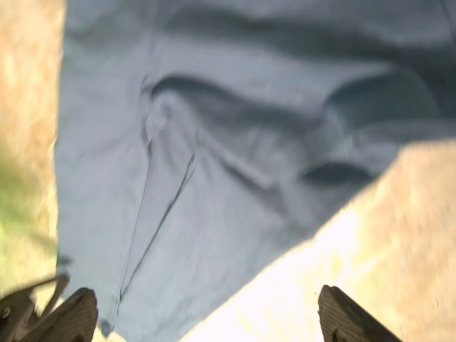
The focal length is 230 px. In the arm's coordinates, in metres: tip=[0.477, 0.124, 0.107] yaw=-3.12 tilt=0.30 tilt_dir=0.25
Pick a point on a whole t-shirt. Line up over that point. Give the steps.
Whole t-shirt: at (253, 82)
Where the gripper would land: (244, 164)
Error right in the image ≈ 0.000 m
Error up in the image ≈ 0.059 m
Image right, in the arm's axes = (cos(yaw), sin(yaw)) = (cos(-3.12), sin(-3.12)) = (-1.000, -0.022)
Image up, in the arm's axes = (-sin(yaw), cos(yaw)) = (0.022, -1.000)
Move = error right × image right + error up × image up = 0.000 × (-1.000, -0.022) + 0.059 × (0.022, -1.000) = (0.001, -0.059) m
Target = tip + move = (0.477, 0.124) + (0.001, -0.059) = (0.478, 0.065) m
Length of the move = √(0.001² + (-0.059)²) = 0.059 m
Already lined up (within 0.02 m)? 0.059 ≥ 0.02, so no
